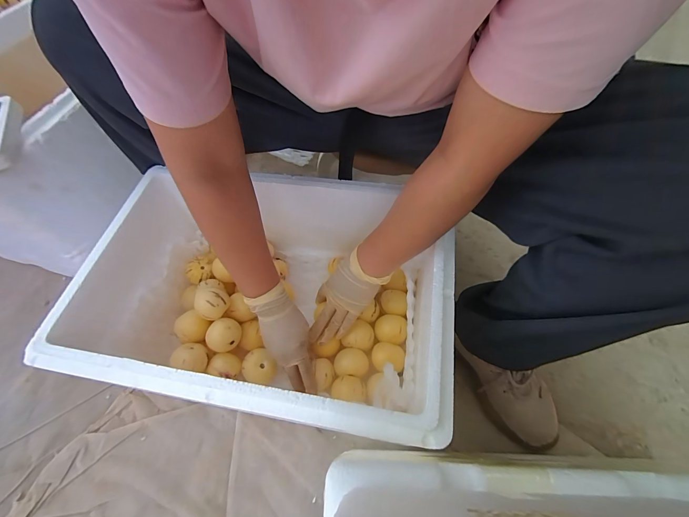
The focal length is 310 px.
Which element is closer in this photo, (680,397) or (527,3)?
(527,3)

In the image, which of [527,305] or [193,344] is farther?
[193,344]

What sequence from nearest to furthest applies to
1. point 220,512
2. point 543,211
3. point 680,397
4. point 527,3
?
point 527,3 → point 543,211 → point 220,512 → point 680,397

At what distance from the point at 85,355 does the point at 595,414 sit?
2.214 feet

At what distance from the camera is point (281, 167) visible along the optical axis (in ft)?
2.65

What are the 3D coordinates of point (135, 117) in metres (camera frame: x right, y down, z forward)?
(-0.246, -0.166, 0.366)

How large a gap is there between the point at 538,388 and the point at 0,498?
812mm

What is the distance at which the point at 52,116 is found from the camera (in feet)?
1.42

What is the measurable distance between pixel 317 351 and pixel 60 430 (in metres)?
0.44

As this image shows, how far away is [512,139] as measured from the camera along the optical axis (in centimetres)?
21.6

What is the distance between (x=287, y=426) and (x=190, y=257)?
1.048 feet

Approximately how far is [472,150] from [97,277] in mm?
443

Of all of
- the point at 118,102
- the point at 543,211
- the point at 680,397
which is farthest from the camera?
the point at 680,397

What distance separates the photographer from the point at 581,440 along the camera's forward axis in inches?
17.84

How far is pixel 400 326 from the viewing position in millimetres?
473

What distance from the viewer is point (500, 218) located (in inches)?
12.91

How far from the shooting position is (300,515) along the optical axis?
430 mm

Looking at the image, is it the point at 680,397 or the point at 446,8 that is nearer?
the point at 446,8

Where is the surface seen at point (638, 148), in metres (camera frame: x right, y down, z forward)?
(0.203, -0.076, 0.214)

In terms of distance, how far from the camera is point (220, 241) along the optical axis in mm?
352

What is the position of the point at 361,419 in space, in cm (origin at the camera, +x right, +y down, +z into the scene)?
(1.5, 14.4, 27.8)

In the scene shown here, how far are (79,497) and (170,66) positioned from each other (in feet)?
1.98

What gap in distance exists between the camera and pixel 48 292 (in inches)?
26.06
